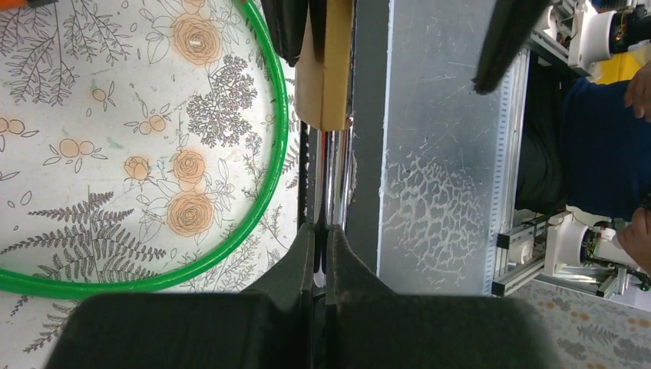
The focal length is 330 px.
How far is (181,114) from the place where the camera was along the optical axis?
0.897ft

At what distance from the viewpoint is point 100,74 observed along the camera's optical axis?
0.23m

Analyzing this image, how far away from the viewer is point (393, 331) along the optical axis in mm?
32

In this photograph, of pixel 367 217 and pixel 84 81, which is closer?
pixel 84 81

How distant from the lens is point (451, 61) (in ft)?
1.69

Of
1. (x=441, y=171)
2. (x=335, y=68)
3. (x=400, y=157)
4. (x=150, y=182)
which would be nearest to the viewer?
(x=335, y=68)

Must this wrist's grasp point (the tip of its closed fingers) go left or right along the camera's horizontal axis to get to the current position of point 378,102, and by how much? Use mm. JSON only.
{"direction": "right", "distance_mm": 67}

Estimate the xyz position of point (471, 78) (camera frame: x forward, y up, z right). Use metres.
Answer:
(0.558, 0.186, 0.246)

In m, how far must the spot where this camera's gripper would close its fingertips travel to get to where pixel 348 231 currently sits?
0.26

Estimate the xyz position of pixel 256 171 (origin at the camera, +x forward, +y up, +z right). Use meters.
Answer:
(0.322, 0.017, -0.069)

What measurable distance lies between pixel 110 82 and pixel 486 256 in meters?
0.69

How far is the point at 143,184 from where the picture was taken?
0.26m

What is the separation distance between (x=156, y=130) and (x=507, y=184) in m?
0.68

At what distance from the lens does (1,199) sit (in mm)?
210

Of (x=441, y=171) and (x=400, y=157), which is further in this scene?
(x=441, y=171)

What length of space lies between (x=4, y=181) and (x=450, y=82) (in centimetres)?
53.0

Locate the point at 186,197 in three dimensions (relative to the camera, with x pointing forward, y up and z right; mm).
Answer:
(283, -8, -121)

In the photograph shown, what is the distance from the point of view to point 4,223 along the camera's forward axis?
21.2cm

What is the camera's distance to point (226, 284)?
0.32 m

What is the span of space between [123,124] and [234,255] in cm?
14.8

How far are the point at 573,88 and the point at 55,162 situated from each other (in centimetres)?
112.6

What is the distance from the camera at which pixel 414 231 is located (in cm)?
50.0

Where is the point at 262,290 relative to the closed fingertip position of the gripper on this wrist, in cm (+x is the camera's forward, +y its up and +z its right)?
(-7.2, -0.5, -1.3)

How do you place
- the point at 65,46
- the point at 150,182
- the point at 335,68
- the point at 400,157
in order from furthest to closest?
the point at 400,157, the point at 150,182, the point at 65,46, the point at 335,68

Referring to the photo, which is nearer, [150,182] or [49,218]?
[49,218]

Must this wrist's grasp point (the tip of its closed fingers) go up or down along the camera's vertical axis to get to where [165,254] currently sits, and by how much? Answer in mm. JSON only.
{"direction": "down", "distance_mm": 37}

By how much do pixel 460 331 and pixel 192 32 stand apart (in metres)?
0.30
